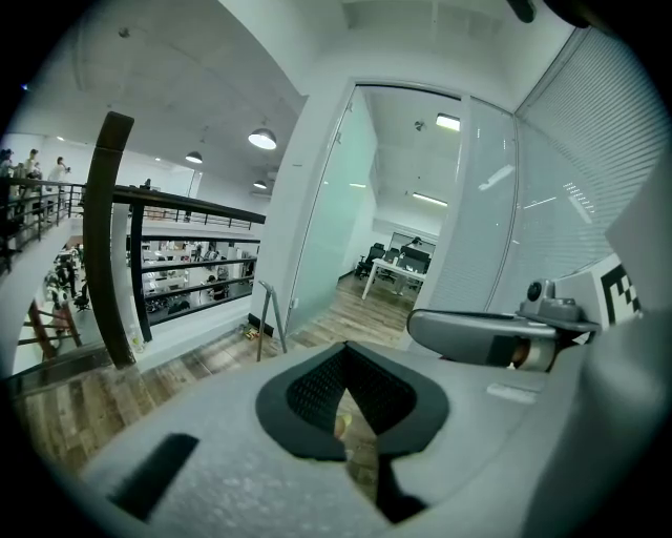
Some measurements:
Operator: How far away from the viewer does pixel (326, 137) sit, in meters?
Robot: About 0.999 m
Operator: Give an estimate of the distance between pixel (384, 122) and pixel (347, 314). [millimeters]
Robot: About 3624 mm
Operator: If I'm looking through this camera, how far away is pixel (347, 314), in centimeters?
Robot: About 216.1 cm
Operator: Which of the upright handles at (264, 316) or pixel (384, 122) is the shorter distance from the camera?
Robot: The upright handles at (264, 316)
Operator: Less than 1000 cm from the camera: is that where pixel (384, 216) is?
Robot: Yes
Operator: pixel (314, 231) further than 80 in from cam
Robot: No
